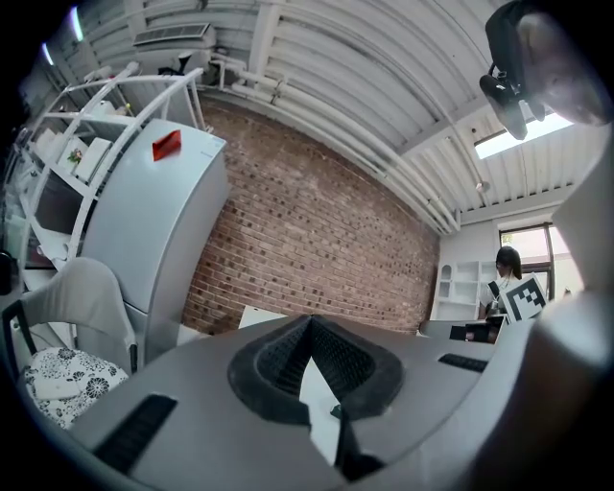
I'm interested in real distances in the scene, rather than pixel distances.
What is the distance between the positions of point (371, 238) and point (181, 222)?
171.6 cm

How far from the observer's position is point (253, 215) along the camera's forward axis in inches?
46.56

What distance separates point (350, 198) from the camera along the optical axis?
62.42 inches

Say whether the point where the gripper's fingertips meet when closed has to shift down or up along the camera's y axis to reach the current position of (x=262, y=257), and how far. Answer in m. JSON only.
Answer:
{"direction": "down", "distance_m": 0.053}

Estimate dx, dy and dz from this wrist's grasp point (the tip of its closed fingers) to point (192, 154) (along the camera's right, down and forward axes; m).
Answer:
(-0.541, -0.463, 0.382)

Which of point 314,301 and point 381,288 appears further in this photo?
point 381,288

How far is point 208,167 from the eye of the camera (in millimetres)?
539

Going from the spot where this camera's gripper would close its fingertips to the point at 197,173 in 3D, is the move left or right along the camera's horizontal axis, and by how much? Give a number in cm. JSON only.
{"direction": "left", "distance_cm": 49.8}

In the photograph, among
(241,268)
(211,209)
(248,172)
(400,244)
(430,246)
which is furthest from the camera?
(430,246)

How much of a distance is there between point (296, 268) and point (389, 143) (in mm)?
1947

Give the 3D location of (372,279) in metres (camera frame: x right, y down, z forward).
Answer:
(0.732, 0.405, 1.587)

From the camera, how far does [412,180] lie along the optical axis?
163.1 cm

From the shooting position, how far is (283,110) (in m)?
1.158

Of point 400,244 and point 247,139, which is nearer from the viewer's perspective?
point 247,139

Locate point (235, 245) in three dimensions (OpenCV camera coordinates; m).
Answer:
(-0.601, 0.010, 1.105)

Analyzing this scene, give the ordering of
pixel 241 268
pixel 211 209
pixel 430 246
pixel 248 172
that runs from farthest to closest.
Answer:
pixel 430 246, pixel 248 172, pixel 241 268, pixel 211 209

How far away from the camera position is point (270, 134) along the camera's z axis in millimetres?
1303

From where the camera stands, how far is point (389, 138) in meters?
1.477

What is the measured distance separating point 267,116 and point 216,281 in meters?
1.805

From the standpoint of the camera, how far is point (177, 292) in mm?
665

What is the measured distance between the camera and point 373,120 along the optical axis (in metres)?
1.332

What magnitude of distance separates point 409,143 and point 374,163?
54.2 centimetres

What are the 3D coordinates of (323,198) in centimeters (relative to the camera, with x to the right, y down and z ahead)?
(14.6, -47.1, 145.1)

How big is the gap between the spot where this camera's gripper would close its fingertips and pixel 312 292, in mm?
1257

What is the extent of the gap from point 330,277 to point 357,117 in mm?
1890

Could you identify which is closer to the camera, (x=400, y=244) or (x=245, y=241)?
(x=245, y=241)

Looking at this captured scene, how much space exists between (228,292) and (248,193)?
0.858 meters
